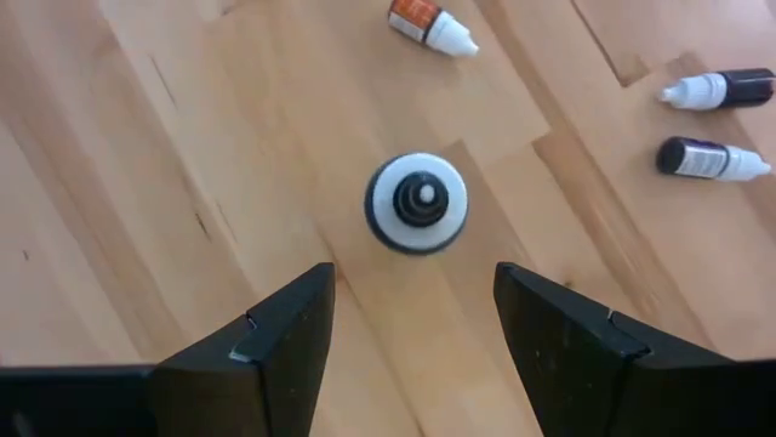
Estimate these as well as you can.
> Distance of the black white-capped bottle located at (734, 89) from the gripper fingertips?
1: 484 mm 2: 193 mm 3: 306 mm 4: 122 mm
2: 193 mm
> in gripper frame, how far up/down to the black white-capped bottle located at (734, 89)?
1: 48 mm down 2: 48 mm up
2: 48 mm up
